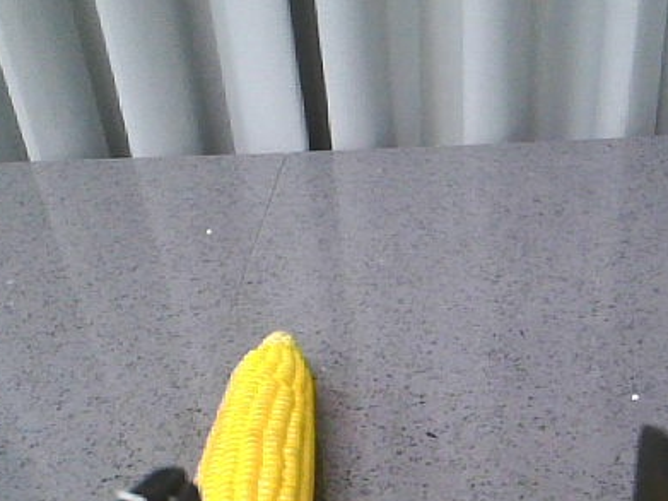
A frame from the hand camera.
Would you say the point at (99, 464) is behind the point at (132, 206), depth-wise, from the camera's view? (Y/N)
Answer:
N.
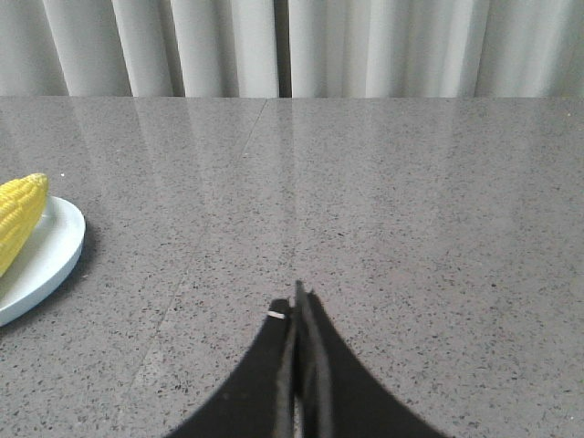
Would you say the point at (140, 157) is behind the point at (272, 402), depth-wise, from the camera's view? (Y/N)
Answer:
Y.
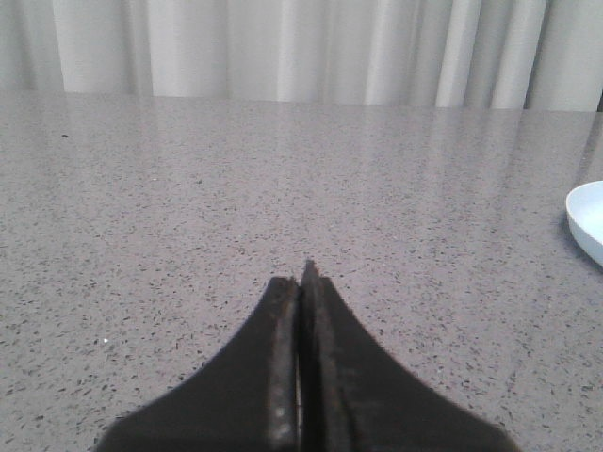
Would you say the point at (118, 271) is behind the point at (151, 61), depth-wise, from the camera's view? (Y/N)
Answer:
N.
